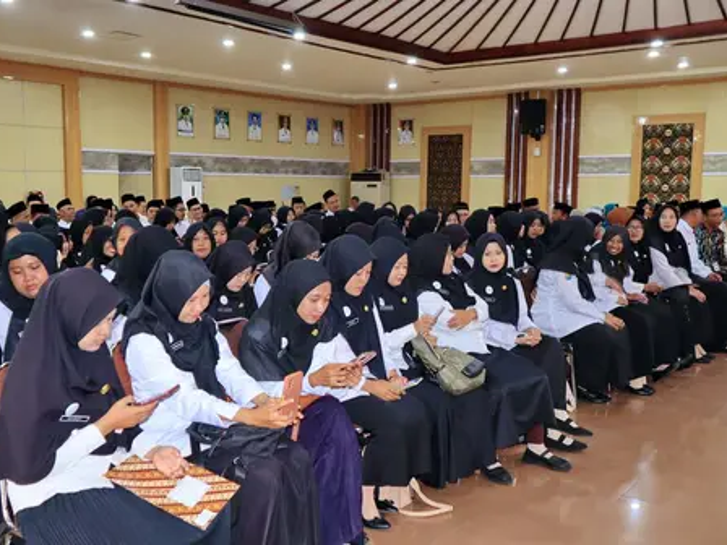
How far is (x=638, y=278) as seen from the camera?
6.43 meters

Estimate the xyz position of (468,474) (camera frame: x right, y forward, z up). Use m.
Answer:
(0.54, 3.80, -1.04)

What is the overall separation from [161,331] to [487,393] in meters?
1.89

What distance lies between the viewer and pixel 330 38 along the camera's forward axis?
363 inches

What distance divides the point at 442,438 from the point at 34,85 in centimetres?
980

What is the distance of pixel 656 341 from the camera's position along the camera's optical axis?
5.84 metres

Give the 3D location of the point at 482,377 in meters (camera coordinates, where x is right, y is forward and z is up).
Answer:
(0.61, 3.79, -0.54)

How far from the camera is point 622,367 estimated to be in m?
5.26

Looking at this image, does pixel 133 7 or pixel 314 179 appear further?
pixel 314 179

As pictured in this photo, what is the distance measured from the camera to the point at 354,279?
3563 mm

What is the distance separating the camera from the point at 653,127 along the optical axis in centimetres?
1360

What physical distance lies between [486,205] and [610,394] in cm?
1028

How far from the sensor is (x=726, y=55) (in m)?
11.1

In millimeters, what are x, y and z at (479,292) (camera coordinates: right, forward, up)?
(728, 4653, -128)

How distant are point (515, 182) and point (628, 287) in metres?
9.08

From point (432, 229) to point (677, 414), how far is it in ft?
11.3

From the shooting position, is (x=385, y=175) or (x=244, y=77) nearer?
(x=244, y=77)

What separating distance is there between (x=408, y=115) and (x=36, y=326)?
14.7 m

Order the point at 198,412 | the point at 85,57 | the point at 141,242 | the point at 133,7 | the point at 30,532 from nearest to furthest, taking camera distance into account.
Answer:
the point at 30,532 → the point at 198,412 → the point at 141,242 → the point at 133,7 → the point at 85,57

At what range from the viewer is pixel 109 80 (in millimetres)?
11887

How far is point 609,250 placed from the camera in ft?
19.3

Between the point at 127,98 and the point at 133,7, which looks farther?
the point at 127,98

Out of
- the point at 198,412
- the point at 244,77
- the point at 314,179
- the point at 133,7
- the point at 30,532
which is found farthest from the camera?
the point at 314,179
